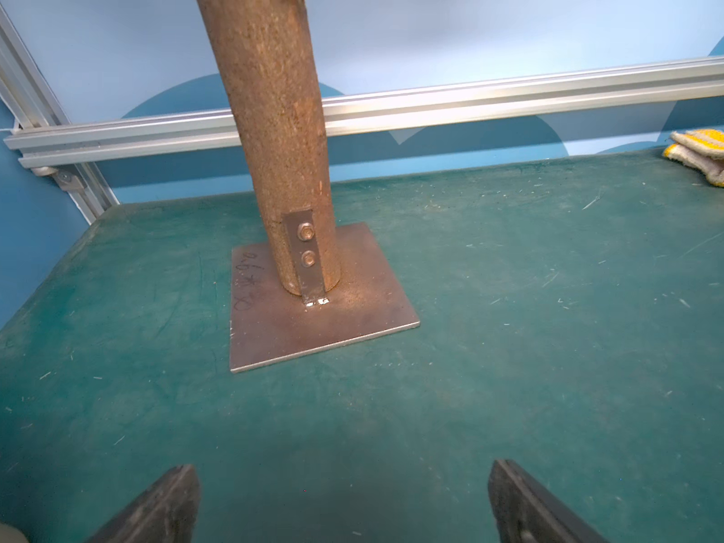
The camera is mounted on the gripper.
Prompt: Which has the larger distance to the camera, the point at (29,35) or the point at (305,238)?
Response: point at (29,35)

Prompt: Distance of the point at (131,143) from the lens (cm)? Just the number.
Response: 33.6

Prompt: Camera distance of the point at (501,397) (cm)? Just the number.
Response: 18.8

